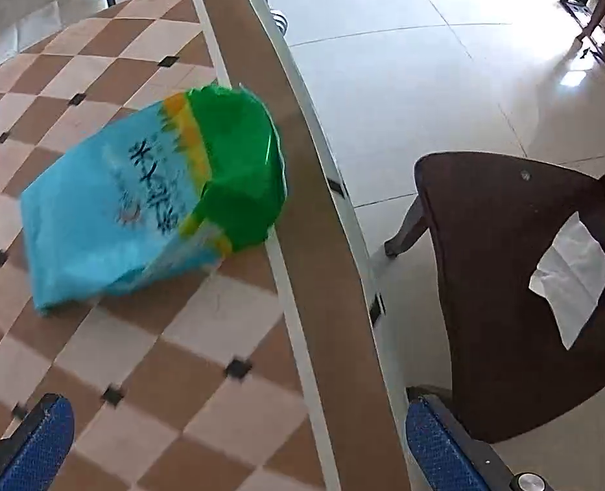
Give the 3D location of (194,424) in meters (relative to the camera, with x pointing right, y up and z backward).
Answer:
(-0.063, -0.107, -0.216)

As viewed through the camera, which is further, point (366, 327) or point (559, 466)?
point (559, 466)

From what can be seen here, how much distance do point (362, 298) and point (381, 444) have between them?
0.09m

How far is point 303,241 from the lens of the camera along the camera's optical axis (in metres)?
0.24

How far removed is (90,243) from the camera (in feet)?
0.68

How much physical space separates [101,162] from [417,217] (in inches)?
25.50

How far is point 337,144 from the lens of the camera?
1102mm

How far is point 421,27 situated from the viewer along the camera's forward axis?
1.23 metres

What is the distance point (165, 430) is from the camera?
215 mm

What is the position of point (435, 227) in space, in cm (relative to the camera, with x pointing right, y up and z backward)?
(20.2, 3.0, -58.4)

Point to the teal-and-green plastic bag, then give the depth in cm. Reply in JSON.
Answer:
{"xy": [152, 203], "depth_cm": 20.9}

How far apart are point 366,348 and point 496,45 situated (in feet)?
4.75

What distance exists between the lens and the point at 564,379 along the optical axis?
50.8 cm

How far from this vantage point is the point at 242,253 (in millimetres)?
244

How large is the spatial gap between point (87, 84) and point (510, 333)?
1.991 feet

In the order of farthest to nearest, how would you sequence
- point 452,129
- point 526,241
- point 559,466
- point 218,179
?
point 452,129, point 559,466, point 526,241, point 218,179

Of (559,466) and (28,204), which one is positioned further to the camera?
(559,466)

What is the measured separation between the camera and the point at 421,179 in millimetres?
612
